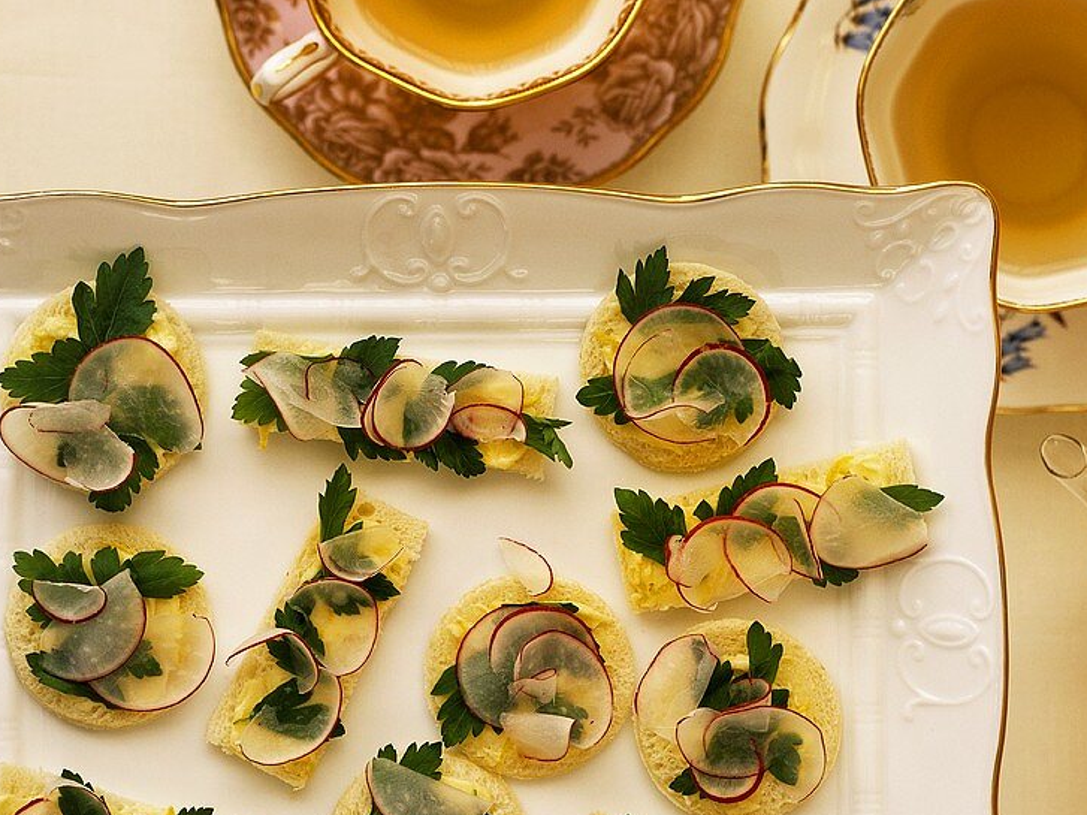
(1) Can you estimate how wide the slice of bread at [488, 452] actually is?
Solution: Somewhere near 2.3 cm.
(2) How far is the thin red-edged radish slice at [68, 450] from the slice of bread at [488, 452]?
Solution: They're about 10.8 cm apart.
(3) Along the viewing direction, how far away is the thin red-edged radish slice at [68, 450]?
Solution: 48.3 cm, roughly.
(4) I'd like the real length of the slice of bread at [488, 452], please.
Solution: I'd say 8.3 cm.
